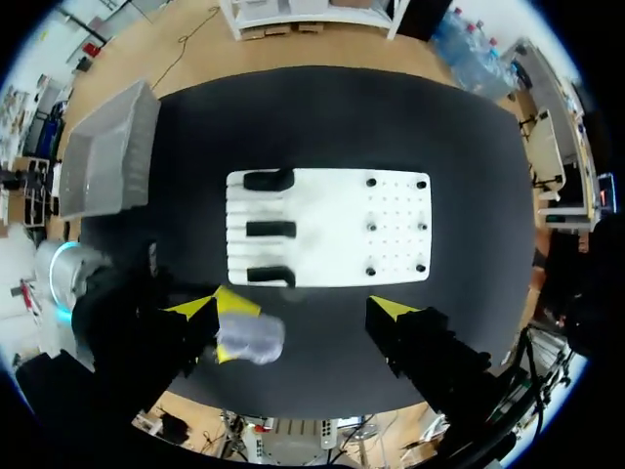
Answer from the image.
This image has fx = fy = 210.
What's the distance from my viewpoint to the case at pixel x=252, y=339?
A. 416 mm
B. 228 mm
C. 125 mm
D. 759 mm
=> C
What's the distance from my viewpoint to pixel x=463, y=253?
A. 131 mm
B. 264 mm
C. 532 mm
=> B
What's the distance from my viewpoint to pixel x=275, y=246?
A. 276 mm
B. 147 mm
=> A
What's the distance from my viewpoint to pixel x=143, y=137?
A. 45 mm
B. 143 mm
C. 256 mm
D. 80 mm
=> C
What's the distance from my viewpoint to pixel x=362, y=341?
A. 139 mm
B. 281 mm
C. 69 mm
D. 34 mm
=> B
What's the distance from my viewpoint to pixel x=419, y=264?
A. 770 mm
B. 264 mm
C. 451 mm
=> B
